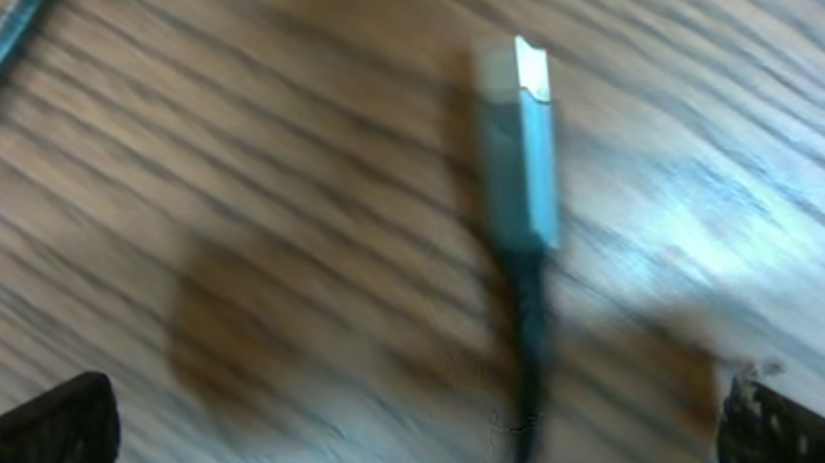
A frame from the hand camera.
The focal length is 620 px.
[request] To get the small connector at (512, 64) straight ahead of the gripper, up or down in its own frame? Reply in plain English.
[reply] In the gripper's frame, the vertical direction toward the small connector at (512, 64) is up.
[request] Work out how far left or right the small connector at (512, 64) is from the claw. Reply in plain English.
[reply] The left/right gap between the gripper fingers and the small connector at (512, 64) measures 0.6 in to the right.
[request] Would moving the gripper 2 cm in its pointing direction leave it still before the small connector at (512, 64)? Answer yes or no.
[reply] yes
